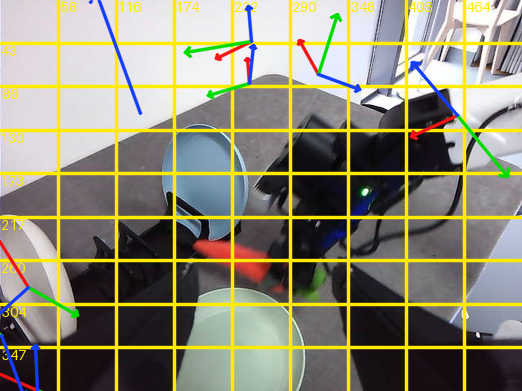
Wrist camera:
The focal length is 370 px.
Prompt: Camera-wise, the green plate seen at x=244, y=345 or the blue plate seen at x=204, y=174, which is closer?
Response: The green plate

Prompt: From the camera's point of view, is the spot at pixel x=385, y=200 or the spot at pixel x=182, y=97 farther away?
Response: The spot at pixel x=182, y=97

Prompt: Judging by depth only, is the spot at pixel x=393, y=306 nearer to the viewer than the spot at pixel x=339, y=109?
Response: Yes

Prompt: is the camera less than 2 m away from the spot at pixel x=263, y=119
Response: Yes

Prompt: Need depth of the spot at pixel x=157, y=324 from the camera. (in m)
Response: Approx. 0.094 m

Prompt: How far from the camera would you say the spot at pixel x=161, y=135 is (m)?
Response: Approx. 0.935 m

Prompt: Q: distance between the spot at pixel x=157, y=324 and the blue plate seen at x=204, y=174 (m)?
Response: Approx. 0.571 m

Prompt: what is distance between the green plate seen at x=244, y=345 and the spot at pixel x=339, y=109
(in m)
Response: Approx. 0.728 m

